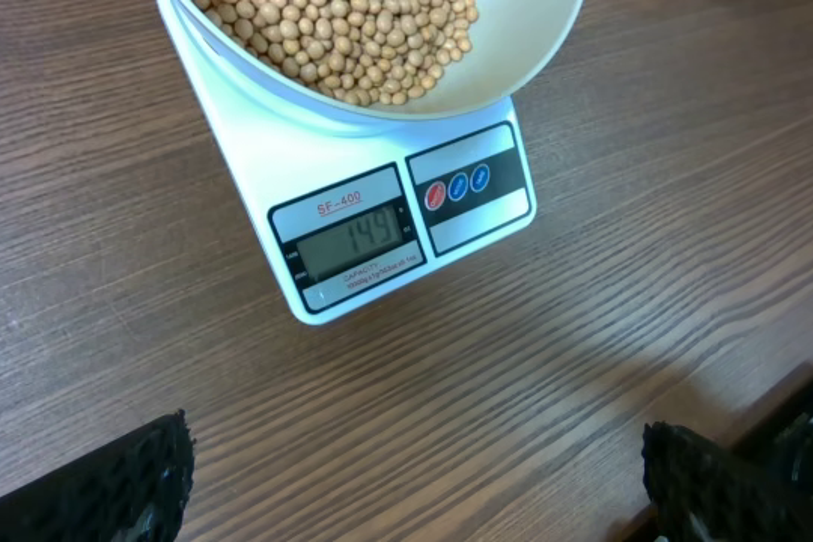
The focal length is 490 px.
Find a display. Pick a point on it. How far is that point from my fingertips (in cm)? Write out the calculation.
Where the fingertips would meet: pixel (426, 445), depth ≈ 9.5 cm
Display: pixel (336, 249), depth ≈ 23.8 cm
Ahead = object depth - fingertip depth = 23.8 - 9.5 = 14.3 cm
Right of the fingertips ≈ -4.5 cm
Down from the fingertips ≈ -4.5 cm
Straight-line distance = √(ahead² + right² + down²) = √(14.3² + (-4.5)² + (-4.5)²) = 15.7 cm
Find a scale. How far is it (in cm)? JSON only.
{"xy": [377, 200], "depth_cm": 24.3}
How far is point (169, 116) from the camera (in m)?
0.22
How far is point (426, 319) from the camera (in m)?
0.28
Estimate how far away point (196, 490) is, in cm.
23.5
